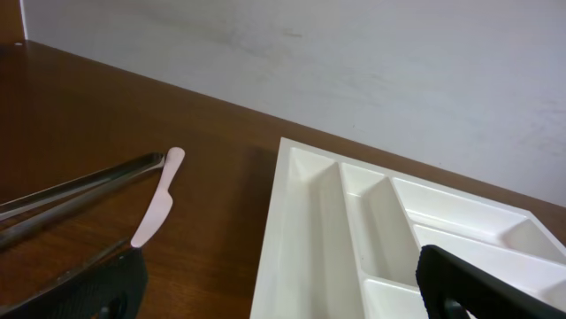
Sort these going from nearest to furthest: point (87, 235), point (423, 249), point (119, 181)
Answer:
1. point (423, 249)
2. point (87, 235)
3. point (119, 181)

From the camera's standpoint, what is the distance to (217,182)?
386 millimetres

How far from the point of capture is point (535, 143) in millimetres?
615

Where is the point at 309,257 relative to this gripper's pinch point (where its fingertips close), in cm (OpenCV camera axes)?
(3.0, 7.5, 22.6)

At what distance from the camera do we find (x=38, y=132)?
0.365 m

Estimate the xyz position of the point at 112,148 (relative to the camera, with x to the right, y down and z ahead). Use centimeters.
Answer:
(-22.9, -1.6, 38.1)

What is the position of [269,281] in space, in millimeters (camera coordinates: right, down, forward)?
(-12, 94, 224)

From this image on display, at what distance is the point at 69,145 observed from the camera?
36.1 cm

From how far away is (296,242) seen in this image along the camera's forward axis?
0.335 m

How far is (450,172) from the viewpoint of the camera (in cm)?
66.0

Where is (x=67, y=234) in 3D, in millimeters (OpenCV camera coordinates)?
(-200, 68, 262)

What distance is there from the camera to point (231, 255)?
295mm

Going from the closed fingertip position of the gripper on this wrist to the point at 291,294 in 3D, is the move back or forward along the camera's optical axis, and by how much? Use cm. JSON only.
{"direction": "forward", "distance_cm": 17.9}

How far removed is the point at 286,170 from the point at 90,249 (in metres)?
0.220

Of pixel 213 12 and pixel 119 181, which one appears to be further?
pixel 213 12

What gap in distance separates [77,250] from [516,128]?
77.7 centimetres

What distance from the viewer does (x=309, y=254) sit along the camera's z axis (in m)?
0.324

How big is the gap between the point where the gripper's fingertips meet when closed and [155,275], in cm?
20.7

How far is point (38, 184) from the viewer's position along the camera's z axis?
298 mm

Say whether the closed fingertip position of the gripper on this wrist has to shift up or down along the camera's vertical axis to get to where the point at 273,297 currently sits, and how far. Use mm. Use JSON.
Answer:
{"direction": "down", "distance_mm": 69}

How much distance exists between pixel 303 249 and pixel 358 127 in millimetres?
376

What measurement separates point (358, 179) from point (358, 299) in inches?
8.80

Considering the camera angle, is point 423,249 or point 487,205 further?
point 487,205

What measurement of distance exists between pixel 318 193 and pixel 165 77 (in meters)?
0.422

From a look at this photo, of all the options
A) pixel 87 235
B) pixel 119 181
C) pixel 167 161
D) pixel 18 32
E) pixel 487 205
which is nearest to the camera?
pixel 87 235

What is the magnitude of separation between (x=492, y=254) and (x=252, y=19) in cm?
54.3

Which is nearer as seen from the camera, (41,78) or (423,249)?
(423,249)
